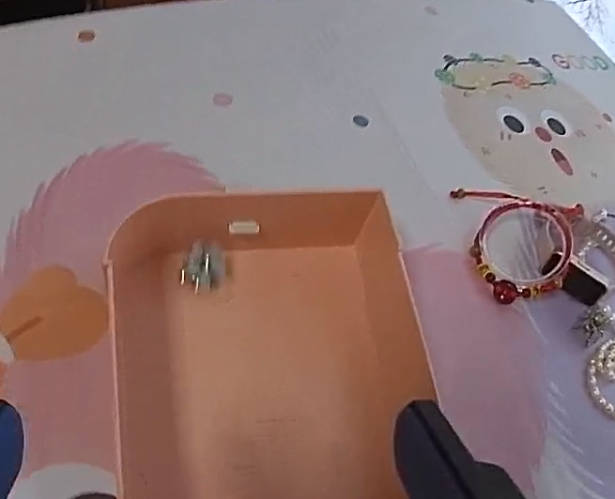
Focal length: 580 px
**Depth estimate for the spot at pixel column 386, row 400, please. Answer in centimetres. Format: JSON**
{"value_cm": 27.2}

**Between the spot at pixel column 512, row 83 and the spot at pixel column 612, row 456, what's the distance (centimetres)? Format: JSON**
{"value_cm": 30.0}

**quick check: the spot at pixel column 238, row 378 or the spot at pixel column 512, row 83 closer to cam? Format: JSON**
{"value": "spot at pixel column 238, row 378"}

